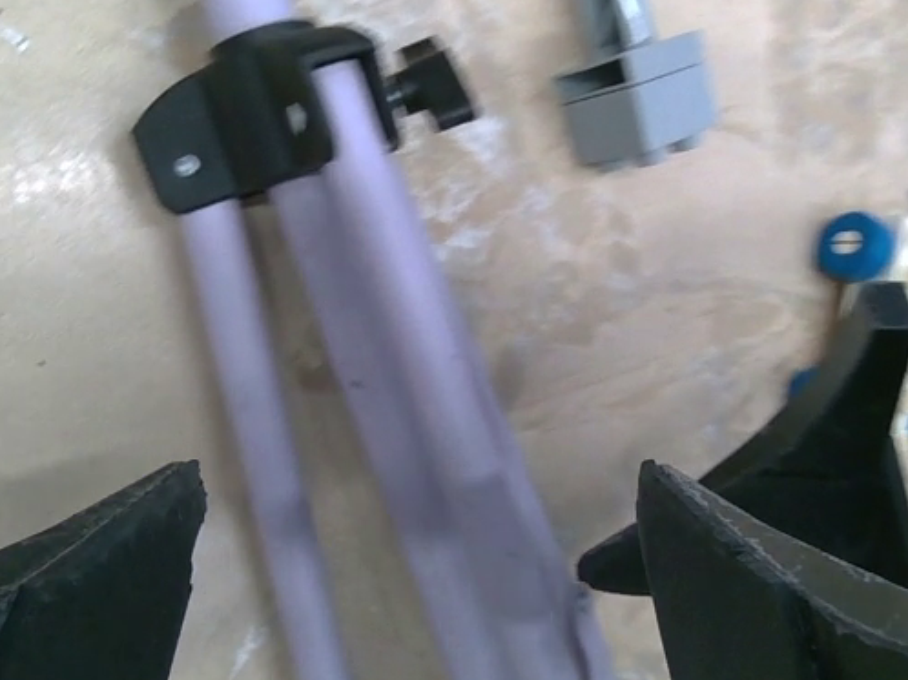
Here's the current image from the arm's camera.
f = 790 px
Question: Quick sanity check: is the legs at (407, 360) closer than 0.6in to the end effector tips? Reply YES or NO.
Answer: NO.

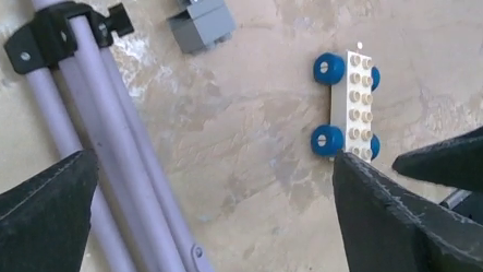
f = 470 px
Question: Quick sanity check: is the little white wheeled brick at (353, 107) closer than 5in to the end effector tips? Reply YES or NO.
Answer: NO.

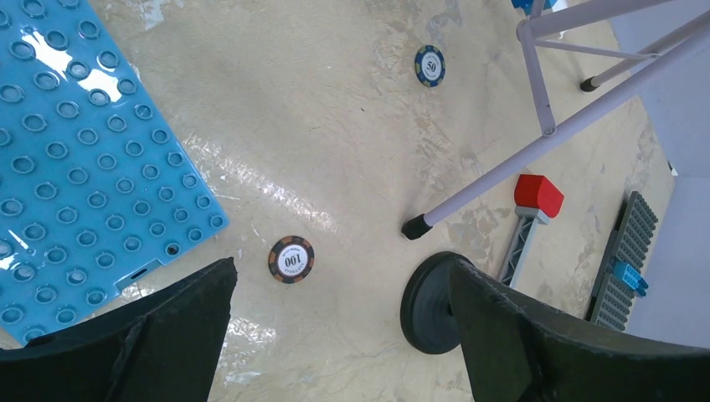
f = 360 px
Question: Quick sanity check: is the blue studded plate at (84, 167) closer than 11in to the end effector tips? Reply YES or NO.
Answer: YES.

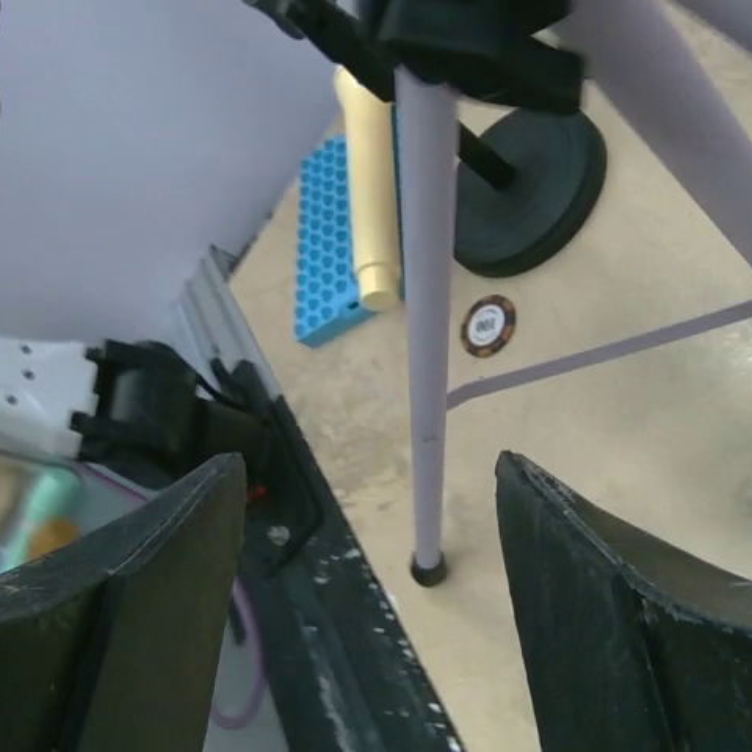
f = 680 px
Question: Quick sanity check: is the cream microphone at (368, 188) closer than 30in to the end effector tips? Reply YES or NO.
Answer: YES.

